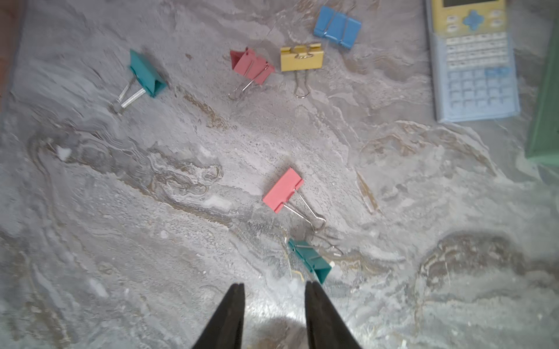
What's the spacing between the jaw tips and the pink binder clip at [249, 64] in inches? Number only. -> 8.3
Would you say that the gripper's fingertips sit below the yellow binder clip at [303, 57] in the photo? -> yes
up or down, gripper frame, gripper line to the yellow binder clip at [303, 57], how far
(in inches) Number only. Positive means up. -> 4.1
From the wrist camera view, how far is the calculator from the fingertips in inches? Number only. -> 12.3
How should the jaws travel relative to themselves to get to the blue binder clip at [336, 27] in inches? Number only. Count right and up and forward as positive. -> (3.0, 5.3, 8.9)
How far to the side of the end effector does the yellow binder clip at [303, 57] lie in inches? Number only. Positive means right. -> 1.4
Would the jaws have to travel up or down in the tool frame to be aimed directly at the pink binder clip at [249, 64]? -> up
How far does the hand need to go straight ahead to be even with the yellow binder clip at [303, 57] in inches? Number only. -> 8.2
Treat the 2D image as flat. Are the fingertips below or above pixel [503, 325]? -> above
